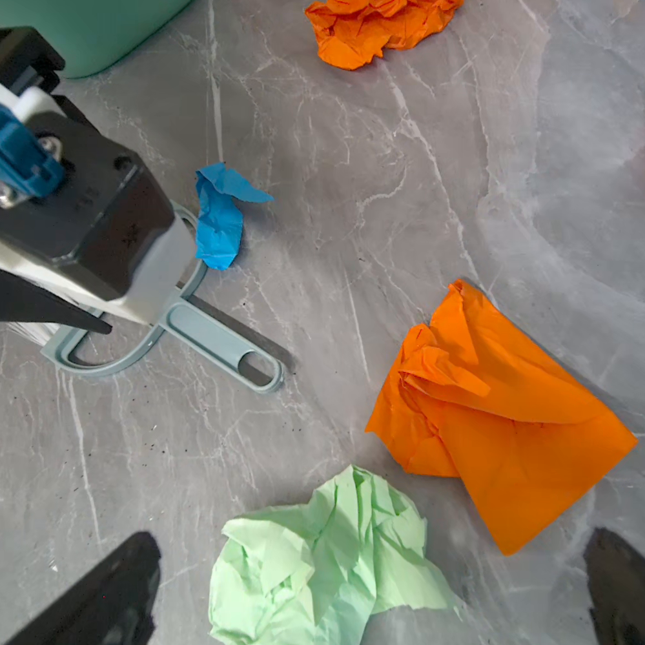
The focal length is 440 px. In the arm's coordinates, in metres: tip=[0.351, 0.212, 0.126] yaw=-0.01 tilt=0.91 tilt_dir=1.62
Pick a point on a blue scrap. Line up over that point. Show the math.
Blue scrap: at (220, 184)
Going straight down, the gripper lands at: (386, 539)
Offset right in the picture ≈ -0.095 m
Offset up in the picture ≈ 0.179 m
Picture right, in the arm's axes = (cos(yaw), sin(yaw)) = (cos(-0.01), sin(-0.01)) = (1.000, -0.010)
Picture up, in the arm's axes = (-sin(yaw), cos(yaw)) = (0.010, 1.000)
Move = offset right × picture right + offset up × picture up = -0.095 × (1.000, -0.010) + 0.179 × (0.010, 1.000) = (-0.093, 0.180) m
New position = tip + move = (0.351, 0.212) + (-0.093, 0.180) = (0.258, 0.392) m
Length of the move = √((-0.093)² + 0.180²) = 0.203 m
Lined up already (within 0.02 m)? 0.203 ≥ 0.02, so no
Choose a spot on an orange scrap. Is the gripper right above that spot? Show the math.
Orange scrap: at (396, 4)
Going straight down, the gripper lands at: (386, 539)
Offset right in the picture ≈ 0.016 m
Offset up in the picture ≈ 0.320 m
Picture right, in the arm's axes = (cos(yaw), sin(yaw)) = (cos(-0.01), sin(-0.01)) = (1.000, -0.010)
Picture up, in the arm's axes = (-sin(yaw), cos(yaw)) = (0.010, 1.000)
Move = offset right × picture right + offset up × picture up = 0.016 × (1.000, -0.010) + 0.320 × (0.010, 1.000) = (0.019, 0.320) m
New position = tip + move = (0.351, 0.212) + (0.019, 0.320) = (0.370, 0.532) m
Length of the move = √(0.019² + 0.320²) = 0.321 m
Lined up (within 0.02 m)? 0.321 ≥ 0.02, so no
